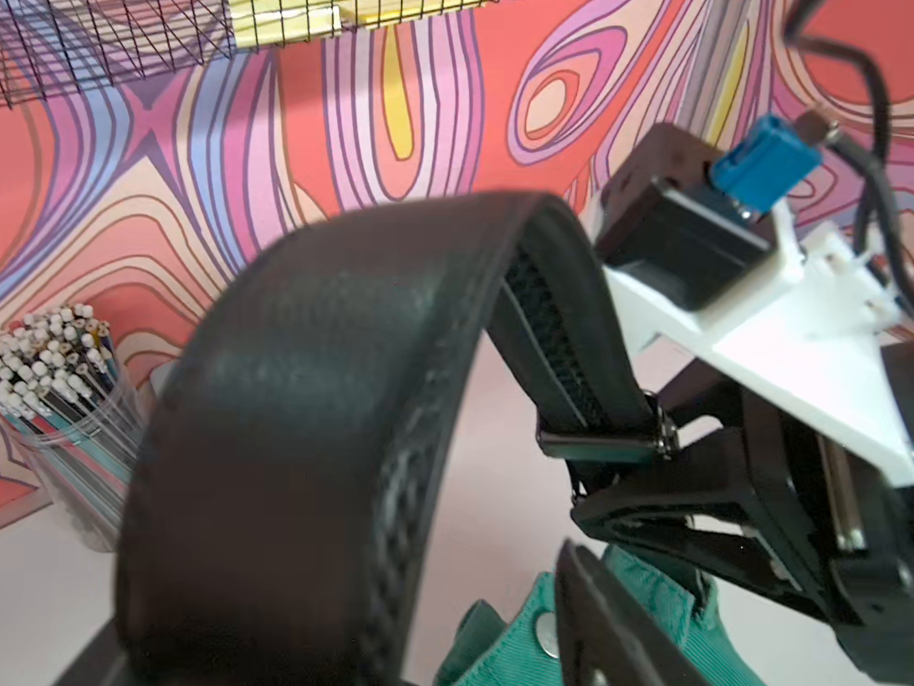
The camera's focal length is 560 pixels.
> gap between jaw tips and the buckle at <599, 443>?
about 112 millimeters
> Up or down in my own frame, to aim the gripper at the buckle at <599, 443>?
down
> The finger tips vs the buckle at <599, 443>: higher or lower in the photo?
lower
